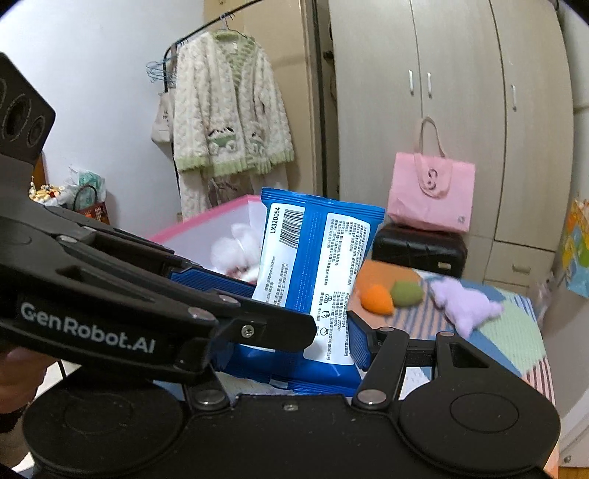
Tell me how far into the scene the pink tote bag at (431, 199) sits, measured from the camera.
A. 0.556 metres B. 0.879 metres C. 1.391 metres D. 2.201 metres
B

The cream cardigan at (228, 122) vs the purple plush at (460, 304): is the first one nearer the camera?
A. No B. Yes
A

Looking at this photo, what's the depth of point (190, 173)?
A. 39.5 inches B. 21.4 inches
A

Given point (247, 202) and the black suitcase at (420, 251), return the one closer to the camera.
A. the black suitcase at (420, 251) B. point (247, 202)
B

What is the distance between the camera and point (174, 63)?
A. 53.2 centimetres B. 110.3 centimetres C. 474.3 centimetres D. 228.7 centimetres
B

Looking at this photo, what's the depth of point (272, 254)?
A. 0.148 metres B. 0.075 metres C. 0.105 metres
A

